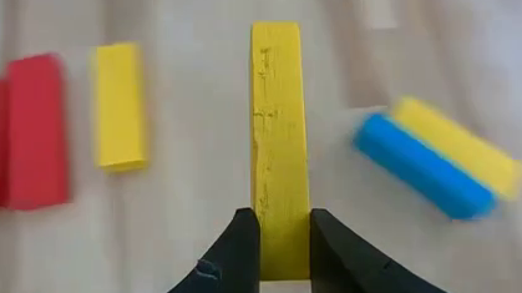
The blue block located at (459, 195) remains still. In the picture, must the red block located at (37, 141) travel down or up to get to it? down
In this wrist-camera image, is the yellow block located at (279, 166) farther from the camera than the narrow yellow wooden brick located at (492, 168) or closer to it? closer
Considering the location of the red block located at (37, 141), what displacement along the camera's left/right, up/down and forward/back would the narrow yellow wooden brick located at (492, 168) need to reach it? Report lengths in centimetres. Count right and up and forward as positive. -24.7, +1.5, +0.8
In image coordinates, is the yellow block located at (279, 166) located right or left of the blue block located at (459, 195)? left
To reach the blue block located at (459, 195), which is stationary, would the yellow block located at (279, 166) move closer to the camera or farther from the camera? farther
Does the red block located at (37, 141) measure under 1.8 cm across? no
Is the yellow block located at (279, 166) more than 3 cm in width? no
